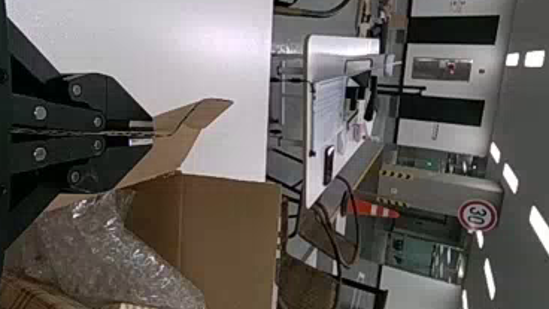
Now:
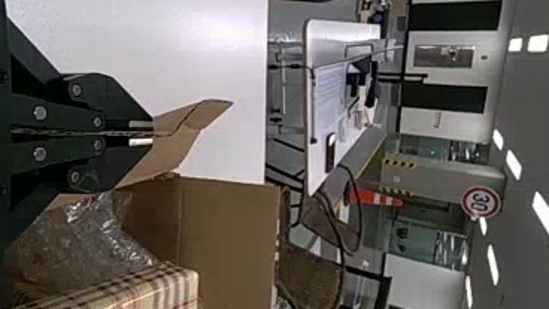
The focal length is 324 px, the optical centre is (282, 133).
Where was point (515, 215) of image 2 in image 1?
[511, 229]
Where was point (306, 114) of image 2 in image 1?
[306, 127]
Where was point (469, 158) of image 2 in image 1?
[466, 171]
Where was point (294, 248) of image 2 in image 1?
[291, 259]
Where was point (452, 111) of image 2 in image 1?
[449, 123]
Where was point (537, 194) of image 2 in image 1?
[534, 209]
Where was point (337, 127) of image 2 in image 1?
[336, 140]
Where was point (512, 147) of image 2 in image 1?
[508, 160]
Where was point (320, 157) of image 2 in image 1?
[318, 169]
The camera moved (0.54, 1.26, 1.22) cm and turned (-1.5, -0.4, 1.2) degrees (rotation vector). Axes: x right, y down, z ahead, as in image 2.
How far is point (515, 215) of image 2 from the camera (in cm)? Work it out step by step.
In image 1: (511, 229)
Lens distortion: small
With the camera's turn undone = (511, 229) rotated by (1.5, 0.4, -1.2) degrees = (515, 215)
Parallax in x = 515 - 515 = 0 px, too small to triangulate
Depth ≈ 583.6 cm
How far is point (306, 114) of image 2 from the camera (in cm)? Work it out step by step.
In image 1: (306, 127)
Lens distortion: small
With the camera's turn undone = (306, 127) rotated by (1.5, 0.4, -1.2) degrees = (308, 118)
Parallax in y = 118 - 114 = 4 px, too small to triangulate
Depth ≈ 104.6 cm
